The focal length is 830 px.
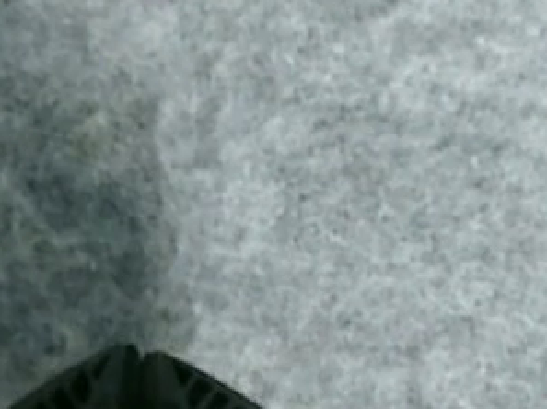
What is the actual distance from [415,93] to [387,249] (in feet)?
0.09

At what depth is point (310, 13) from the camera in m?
0.14

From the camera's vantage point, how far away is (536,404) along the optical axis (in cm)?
13.7

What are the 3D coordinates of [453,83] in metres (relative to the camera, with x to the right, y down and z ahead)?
(0.030, -0.020, 0.141)

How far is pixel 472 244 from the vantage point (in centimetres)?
13.9

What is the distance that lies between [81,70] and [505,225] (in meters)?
0.08

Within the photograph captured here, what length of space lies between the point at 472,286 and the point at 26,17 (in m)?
0.09

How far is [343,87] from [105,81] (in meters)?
0.04

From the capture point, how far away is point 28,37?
0.14m

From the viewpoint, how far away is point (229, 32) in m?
0.14

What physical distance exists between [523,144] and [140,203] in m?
0.07

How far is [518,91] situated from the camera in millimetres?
141

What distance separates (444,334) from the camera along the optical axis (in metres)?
0.14

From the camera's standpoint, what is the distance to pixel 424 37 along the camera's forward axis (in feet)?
0.46

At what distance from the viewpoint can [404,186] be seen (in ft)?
0.46

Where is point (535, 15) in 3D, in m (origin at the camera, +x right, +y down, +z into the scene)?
(0.044, -0.032, 0.142)

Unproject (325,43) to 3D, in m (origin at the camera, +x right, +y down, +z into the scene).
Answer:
(0.009, -0.027, 0.141)

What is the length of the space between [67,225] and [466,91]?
7.1 cm
